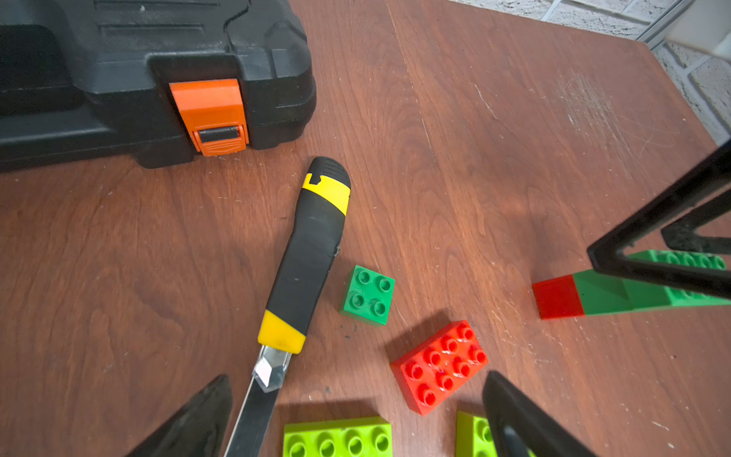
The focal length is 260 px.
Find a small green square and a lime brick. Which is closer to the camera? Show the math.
Small green square: pixel (368, 295), depth ≈ 17.9 cm
Lime brick: pixel (338, 437), depth ≈ 14.7 cm
Depths: 14.7 < 17.9
Closer to the camera: lime brick
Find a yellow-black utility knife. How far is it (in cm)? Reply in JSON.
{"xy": [312, 253], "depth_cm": 18.2}
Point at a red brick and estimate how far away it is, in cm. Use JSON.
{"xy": [438, 366], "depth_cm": 17.3}
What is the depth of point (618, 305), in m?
0.18
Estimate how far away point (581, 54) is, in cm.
42.8
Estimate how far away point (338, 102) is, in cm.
25.8
